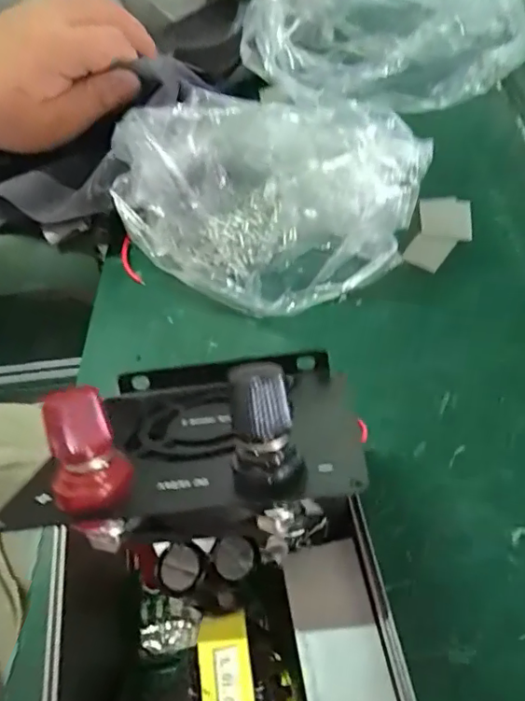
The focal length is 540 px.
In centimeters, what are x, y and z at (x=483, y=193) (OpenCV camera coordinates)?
(14.7, -10.4, 34.2)

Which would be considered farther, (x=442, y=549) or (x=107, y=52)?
(x=107, y=52)

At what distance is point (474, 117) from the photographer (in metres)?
0.38

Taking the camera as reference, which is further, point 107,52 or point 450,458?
point 107,52

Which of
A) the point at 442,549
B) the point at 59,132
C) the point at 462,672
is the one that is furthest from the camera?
the point at 59,132

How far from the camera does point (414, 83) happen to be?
0.38 m

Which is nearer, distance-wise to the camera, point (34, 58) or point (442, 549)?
point (442, 549)

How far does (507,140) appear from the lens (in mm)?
374

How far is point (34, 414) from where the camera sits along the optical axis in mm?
391

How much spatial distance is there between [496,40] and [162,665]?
1.422 ft

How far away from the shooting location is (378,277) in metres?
0.29

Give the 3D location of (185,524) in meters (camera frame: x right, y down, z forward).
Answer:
(-0.023, 0.051, 0.164)

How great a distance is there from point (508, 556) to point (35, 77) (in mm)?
345

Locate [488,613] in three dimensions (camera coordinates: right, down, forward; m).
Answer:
(0.085, 0.098, 0.205)

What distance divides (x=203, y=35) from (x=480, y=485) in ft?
1.38

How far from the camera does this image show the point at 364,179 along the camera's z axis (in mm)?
260

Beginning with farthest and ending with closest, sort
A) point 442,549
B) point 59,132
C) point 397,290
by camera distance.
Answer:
point 59,132
point 397,290
point 442,549

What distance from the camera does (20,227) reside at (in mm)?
363

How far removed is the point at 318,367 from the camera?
215mm

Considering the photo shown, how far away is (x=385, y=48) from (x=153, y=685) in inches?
16.43

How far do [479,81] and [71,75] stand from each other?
27.7 centimetres

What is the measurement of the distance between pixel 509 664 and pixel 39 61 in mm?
374

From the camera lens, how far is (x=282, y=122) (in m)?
0.33
